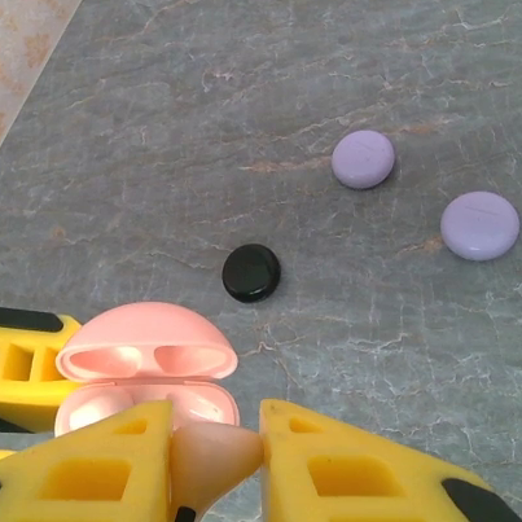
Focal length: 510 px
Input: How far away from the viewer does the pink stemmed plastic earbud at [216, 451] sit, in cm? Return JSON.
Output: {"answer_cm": 8.7}
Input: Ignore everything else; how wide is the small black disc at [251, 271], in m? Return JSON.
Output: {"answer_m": 0.048}
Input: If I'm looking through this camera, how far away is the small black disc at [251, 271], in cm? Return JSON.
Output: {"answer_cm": 40.8}
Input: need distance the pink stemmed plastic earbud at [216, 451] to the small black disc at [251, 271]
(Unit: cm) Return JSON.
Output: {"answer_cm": 32.2}
